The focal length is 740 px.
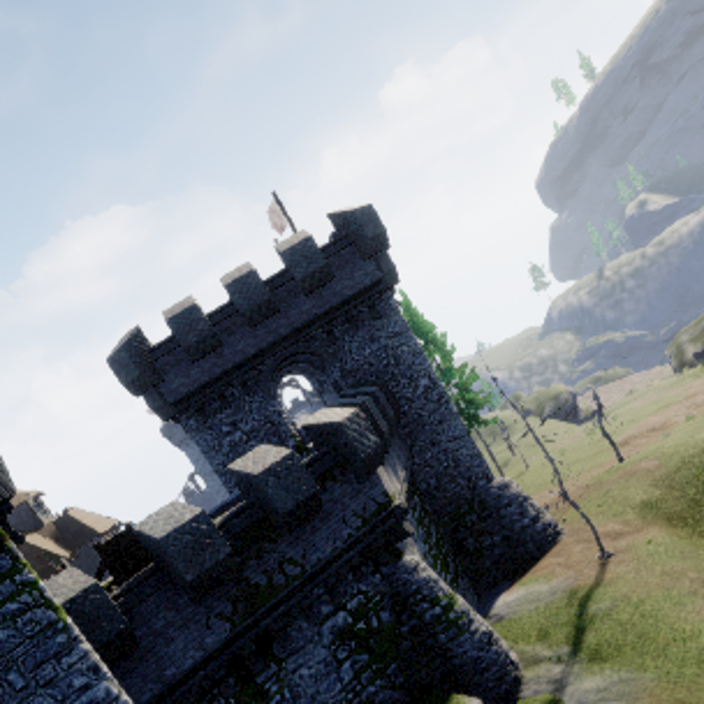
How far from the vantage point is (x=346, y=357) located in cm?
3082

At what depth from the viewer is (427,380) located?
31.1 metres

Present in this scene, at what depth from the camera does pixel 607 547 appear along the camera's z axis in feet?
86.2

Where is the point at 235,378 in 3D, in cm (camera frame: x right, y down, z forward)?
(-451, 130, 3002)

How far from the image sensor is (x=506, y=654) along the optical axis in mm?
20995

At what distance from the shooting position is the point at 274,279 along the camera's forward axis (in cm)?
3035

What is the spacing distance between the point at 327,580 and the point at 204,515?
422 cm

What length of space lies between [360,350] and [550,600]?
1262cm

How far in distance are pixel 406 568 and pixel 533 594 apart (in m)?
6.64

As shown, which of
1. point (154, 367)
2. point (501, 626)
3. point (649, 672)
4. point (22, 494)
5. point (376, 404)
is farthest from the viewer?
point (22, 494)

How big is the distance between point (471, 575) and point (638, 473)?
29.2ft

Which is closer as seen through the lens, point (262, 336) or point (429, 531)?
point (429, 531)

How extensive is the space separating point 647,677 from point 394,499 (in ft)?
28.9

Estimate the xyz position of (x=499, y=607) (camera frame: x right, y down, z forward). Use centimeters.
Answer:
(547, 952, 2587)

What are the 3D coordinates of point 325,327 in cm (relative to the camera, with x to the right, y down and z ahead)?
(-96, -69, 3049)

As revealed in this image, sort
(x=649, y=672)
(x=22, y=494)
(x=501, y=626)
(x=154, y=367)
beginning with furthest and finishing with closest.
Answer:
(x=22, y=494) → (x=154, y=367) → (x=501, y=626) → (x=649, y=672)

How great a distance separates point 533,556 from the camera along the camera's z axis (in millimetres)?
29215

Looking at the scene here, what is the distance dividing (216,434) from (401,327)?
8658 mm

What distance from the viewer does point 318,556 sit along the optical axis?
20015 millimetres

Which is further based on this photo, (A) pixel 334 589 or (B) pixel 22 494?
(B) pixel 22 494

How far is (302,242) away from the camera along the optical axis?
2996 cm

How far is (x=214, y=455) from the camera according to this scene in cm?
3010

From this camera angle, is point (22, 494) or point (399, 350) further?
point (22, 494)
